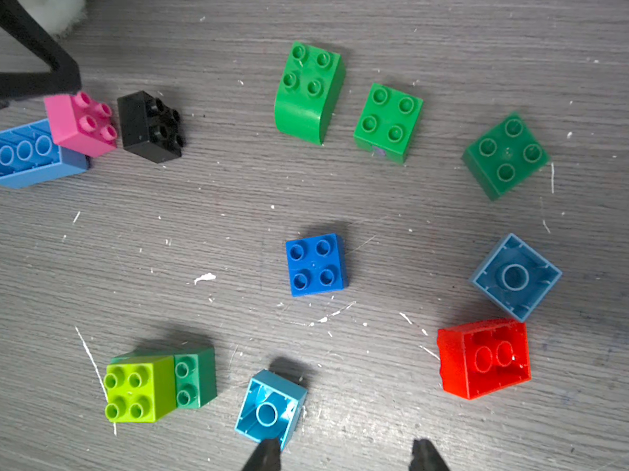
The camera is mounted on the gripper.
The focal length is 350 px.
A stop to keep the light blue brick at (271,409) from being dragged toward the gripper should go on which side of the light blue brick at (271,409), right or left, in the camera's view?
right
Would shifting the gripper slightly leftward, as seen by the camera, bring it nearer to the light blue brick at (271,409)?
yes
